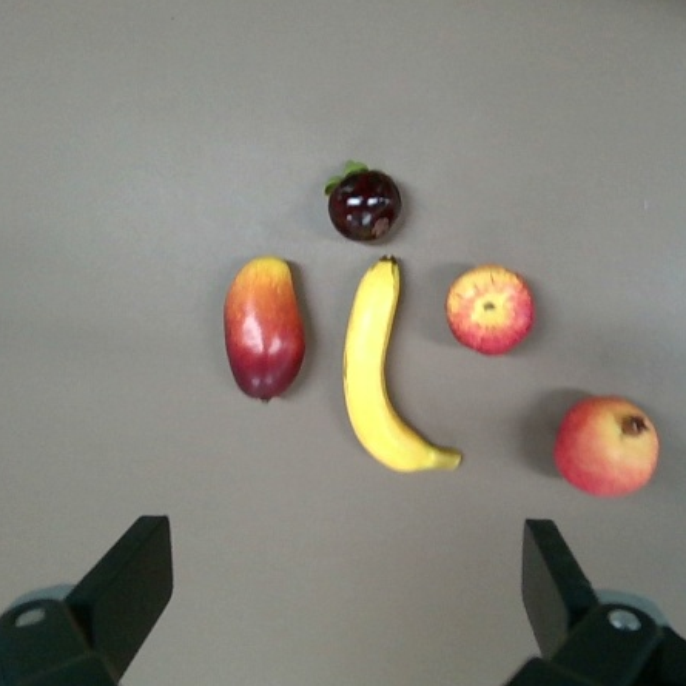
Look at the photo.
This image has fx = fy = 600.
The apple at pixel (606, 447) has a width of 3.0 inches.
The banana at pixel (395, 444) has a depth from the camera of 20.0 inches.
